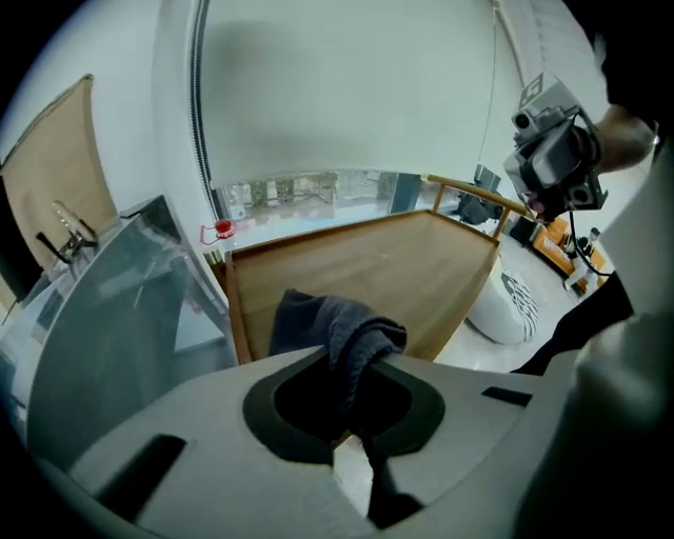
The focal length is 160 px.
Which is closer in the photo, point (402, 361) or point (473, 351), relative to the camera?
point (402, 361)

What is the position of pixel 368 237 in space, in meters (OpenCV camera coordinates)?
(0.073, -0.065, 0.352)

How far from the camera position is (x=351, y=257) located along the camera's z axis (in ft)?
0.947

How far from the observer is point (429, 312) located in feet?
0.641

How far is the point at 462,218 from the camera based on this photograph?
47.54 inches

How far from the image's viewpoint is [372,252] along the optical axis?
0.307 metres

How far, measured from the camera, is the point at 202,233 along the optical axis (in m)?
0.262

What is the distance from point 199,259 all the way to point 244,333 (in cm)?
16.4

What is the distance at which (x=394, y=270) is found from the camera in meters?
0.266

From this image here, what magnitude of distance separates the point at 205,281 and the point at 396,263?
325 mm

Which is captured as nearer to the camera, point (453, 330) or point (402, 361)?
point (402, 361)

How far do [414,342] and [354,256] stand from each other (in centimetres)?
17.7

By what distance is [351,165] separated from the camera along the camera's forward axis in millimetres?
487

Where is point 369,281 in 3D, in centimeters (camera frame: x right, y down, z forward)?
(5.2, 2.4, 24.1)

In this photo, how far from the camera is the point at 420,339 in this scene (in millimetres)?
165

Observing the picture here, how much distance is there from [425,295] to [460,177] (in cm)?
125.0

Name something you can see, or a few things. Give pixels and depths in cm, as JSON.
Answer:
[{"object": "cloth", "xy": [339, 327], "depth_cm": 9.5}]

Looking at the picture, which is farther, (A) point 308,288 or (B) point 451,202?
(B) point 451,202
